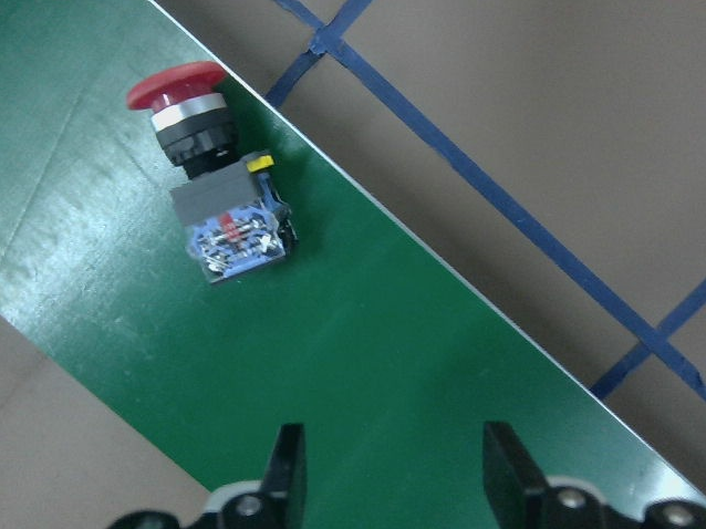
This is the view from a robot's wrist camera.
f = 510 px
Operator: Checking: how far is the red-capped black-grey push-button at pixel (221,194) from my camera right now in centimeters? Reply in plain English.
Robot: Looks like 19.7 centimeters.
Operator: Tell me how far into the scene point (439,433) sits, measured from the camera. Measure in centimeters. Reply in plain English.
Robot: Depth: 22.7 centimeters.
Operator: depth from camera for point (559,216)
Measure in centimeters. Reply in plain English.
Robot: It's 27.8 centimeters away.
Operator: Let me know the depth of the green belt at pixel (364,353). Measure in centimeters. Reply in plain English.
Robot: Somewhere near 22.4 centimeters.
Operator: Let me know the depth of point (158,45). Measure in centimeters. Reply in plain English.
Robot: Around 21.1 centimeters.
Operator: Give me the range from the camera to point (458,20). Measure in centimeters. Reply in plain English.
Robot: That's 26.7 centimeters.
Operator: Find the distance between point (122,107) and the camera. Measure in centimeters. Reply in plain English.
Robot: That's 21.5 centimeters.
Operator: Determine whether point (550,99) is positioned at a distance of less than 60 centimeters from the camera. True or false?
Robot: True
